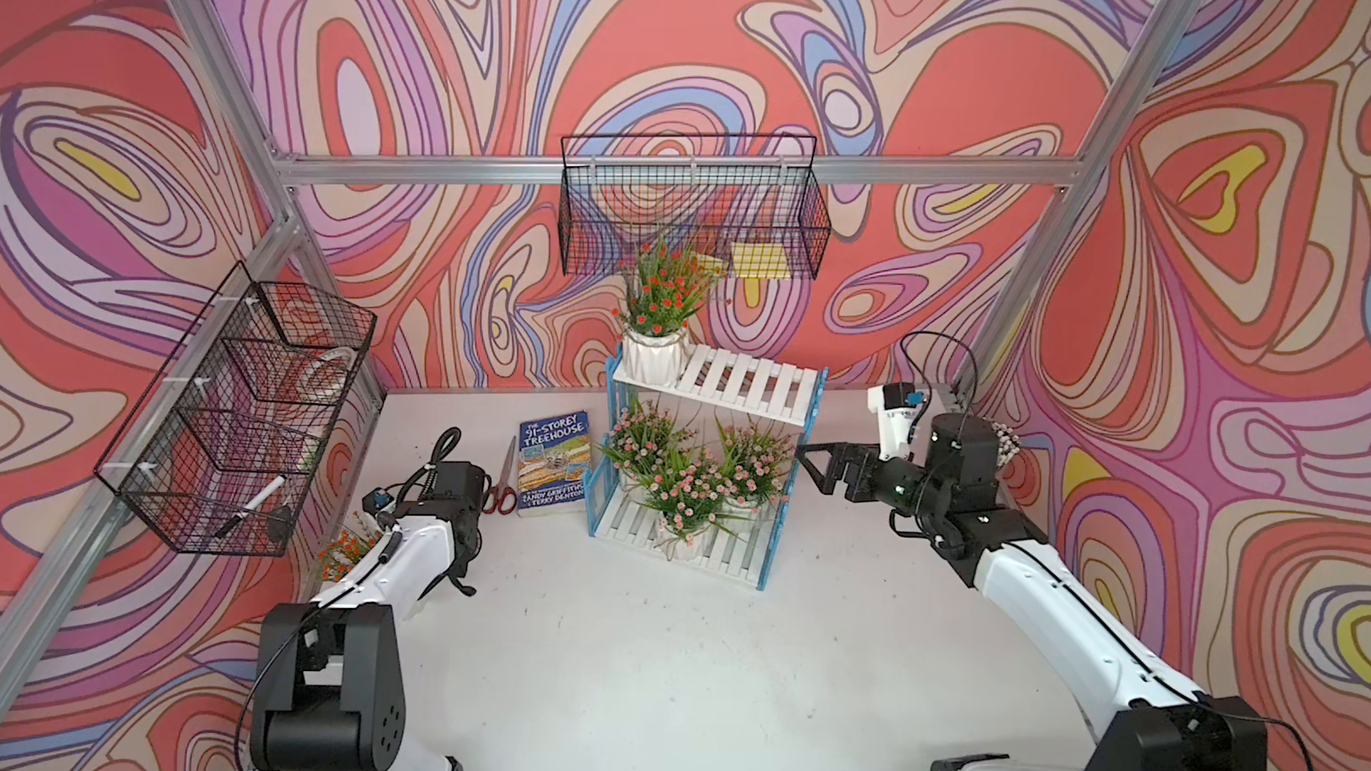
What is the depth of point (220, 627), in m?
0.81
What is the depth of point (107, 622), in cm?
64.1
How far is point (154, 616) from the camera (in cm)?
70.5
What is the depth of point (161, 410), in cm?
68.7
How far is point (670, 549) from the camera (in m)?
0.93
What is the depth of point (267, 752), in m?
0.45
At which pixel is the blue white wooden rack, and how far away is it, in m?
(697, 472), 0.882 m
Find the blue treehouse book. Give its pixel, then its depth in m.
(555, 473), 1.067 m
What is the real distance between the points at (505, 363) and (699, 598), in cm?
59.7
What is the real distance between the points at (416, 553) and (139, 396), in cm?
35.0
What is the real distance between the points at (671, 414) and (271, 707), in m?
0.66
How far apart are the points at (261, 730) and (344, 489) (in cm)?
74.8
